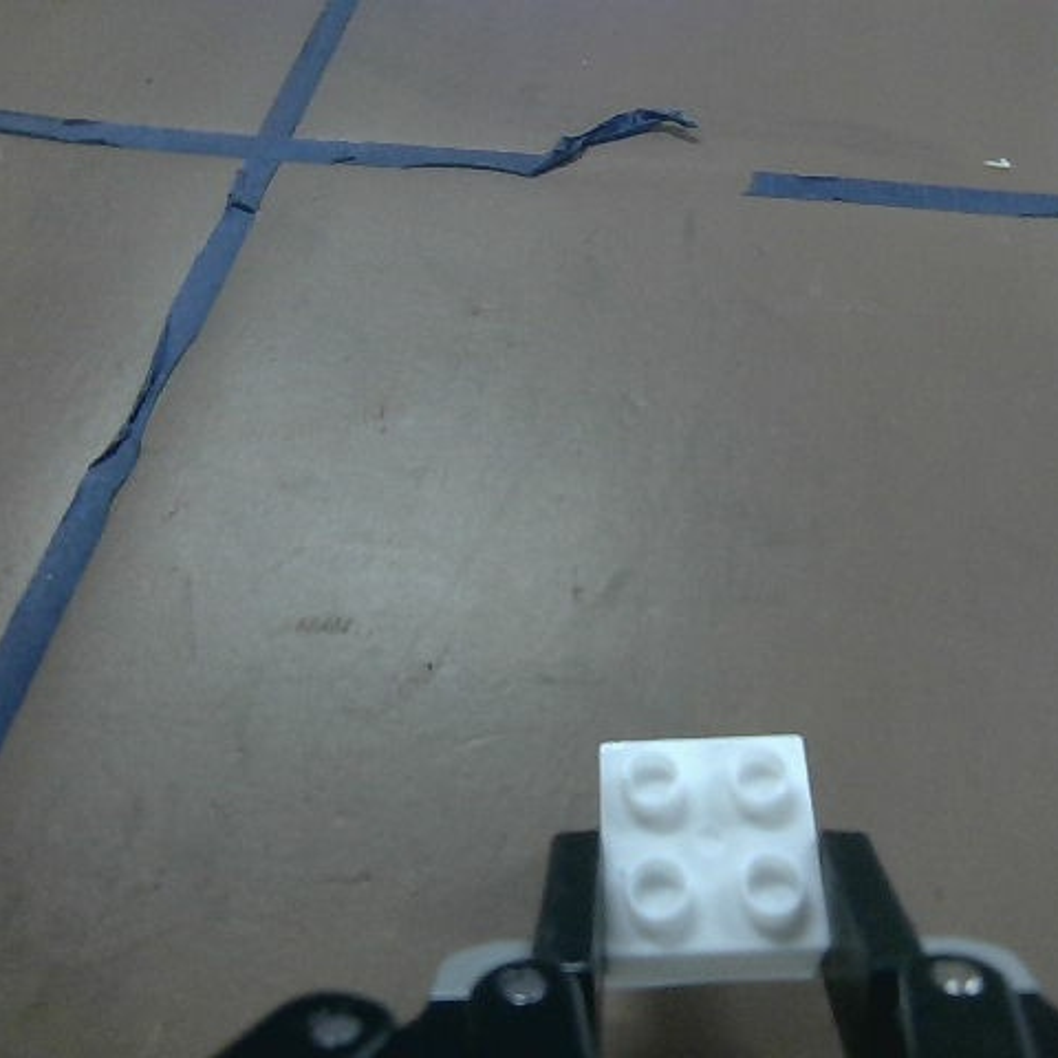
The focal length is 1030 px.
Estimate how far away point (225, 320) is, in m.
0.251
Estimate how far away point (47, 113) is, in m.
0.297
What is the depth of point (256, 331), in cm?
24.9
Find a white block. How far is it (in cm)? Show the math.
Position in the image: (710, 869)
Edges: (708, 738), (717, 982)
Size in pixels = sqrt((717 - 708)^2 + (982 - 738)^2) = 244 px
True size ≈ 3.4 cm
Depth = focal length * true size / size in pixels = 1030 * 3.4 / 244 = 14.4 cm
